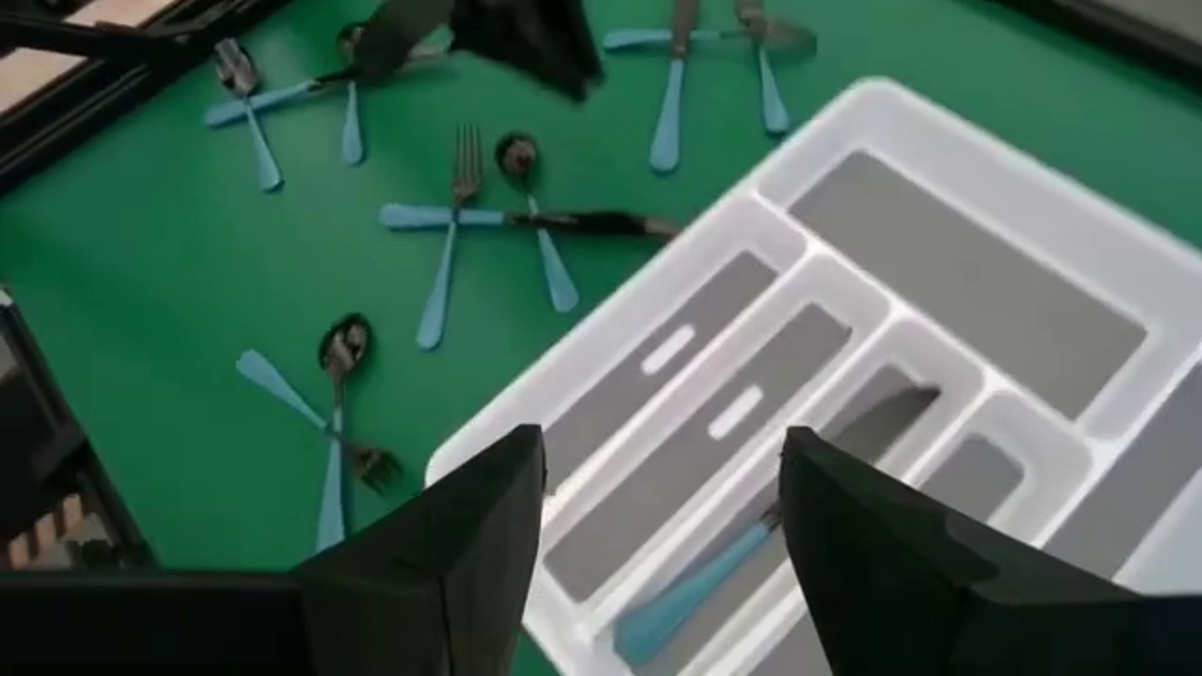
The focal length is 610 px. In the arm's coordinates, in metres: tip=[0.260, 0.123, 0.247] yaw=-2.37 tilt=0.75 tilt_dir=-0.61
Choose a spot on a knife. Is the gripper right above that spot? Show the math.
Knife: pixel (705, 571)
Going straight down, the gripper lands at: (700, 535)
Offset right in the image ≈ 0.002 m
Offset up in the image ≈ -0.020 m
Image right, in the arm's axes = (cos(yaw), sin(yaw)) = (cos(-2.37), sin(-2.37)) = (-0.717, -0.697)
Image up, in the arm's axes = (-sin(yaw), cos(yaw)) = (0.697, -0.717)
Move = offset right × image right + offset up × image up = 0.002 × (-0.717, -0.697) + (-0.020) × (0.697, -0.717) = (-0.015, 0.013) m
Target = tip + move = (0.260, 0.123) + (-0.015, 0.013) = (0.245, 0.136) m
Length of the move = √((-0.015)² + 0.013²) = 0.01985 m
Lined up (within 0.02 m)? 0.01985 < 0.02, so yes
